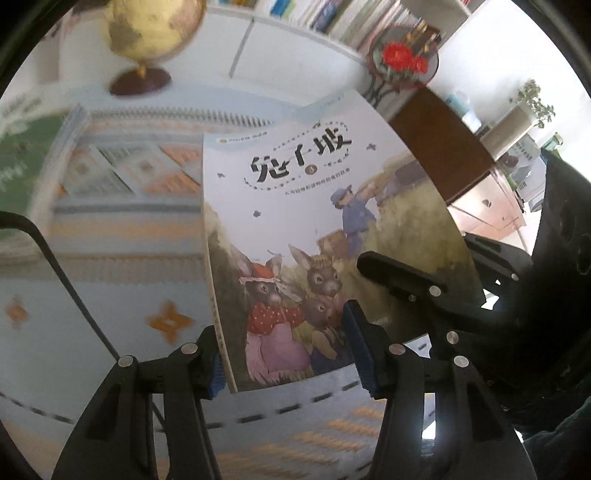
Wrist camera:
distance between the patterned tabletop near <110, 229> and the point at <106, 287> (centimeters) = 6.3
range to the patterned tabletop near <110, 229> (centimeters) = 18.1
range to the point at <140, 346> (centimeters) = 15.3
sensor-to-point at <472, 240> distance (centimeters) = 13.2
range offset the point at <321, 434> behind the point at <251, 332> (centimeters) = 7.1
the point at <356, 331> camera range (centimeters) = 9.6
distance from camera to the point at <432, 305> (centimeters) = 9.7
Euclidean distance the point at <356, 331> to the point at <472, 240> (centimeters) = 12.0
